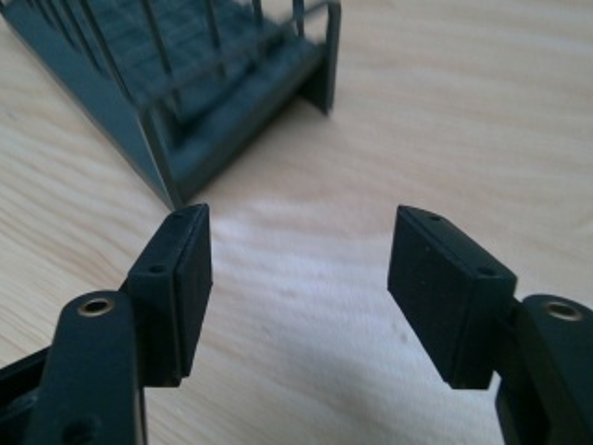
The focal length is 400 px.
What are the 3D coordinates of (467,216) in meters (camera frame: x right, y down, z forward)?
(0.068, -0.003, 0.166)

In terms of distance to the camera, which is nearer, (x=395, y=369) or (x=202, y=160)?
(x=395, y=369)

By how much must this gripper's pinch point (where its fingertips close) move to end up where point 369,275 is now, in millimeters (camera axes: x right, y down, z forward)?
(26, 13, 39)

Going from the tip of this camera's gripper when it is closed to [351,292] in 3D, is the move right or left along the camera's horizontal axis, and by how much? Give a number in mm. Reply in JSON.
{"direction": "right", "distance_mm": 19}

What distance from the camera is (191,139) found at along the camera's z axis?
0.161 metres

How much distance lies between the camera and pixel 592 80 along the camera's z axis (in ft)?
0.699

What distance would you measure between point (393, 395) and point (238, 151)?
0.122 metres

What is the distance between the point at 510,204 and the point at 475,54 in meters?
0.105

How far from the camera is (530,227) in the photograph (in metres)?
0.162

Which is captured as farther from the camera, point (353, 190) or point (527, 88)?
point (527, 88)

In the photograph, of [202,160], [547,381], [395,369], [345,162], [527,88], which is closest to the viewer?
[547,381]

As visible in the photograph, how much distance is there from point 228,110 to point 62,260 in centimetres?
9.3

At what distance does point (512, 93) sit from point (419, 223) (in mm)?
154

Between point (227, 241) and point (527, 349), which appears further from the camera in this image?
point (227, 241)

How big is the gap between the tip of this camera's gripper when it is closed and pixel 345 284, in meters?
0.043

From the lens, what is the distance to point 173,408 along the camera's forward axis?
0.125 m

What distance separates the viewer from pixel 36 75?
9.21 inches

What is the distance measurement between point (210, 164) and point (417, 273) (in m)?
0.101

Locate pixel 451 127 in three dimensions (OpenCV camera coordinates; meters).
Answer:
(0.073, -0.045, 0.195)

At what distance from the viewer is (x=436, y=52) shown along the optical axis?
23.0 centimetres

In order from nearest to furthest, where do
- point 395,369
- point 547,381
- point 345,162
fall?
point 547,381, point 395,369, point 345,162

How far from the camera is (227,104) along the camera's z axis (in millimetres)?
171

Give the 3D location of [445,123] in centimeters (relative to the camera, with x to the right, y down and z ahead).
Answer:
(7.1, -4.7, 19.7)

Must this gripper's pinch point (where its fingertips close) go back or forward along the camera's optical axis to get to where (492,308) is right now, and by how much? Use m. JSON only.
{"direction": "back", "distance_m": 0.038}

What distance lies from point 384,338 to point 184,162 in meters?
0.098

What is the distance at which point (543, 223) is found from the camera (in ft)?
0.536

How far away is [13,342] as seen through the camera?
13.9 cm
